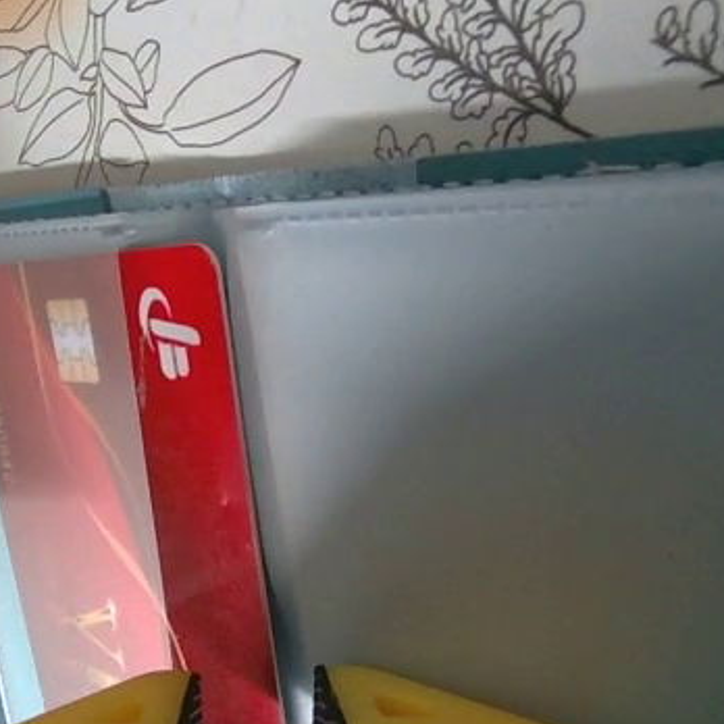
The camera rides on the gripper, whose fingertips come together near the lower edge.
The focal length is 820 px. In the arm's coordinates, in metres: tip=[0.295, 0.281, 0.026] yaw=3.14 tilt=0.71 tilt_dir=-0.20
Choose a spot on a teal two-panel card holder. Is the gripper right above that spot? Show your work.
Teal two-panel card holder: pixel (556, 440)
Spot straight below the gripper: (284, 686)
Gap right in the picture ≈ 0.028 m
Gap up in the picture ≈ 0.037 m
Picture right, in the arm's axes = (cos(yaw), sin(yaw)) = (cos(3.14), sin(3.14)) = (-1.000, 0.002)
Picture up, in the arm's axes = (-sin(yaw), cos(yaw)) = (-0.002, -1.000)
Move = gap right · picture right + gap up · picture up = 0.028 · (-1.000, 0.002) + 0.037 · (-0.002, -1.000) = (-0.028, -0.037) m
New position = tip + move = (0.295, 0.281) + (-0.028, -0.037) = (0.267, 0.244) m
Length of the move = √((-0.028)² + (-0.037)²) = 0.046 m
Lined up (within 0.02 m)? 0.046 ≥ 0.02, so no
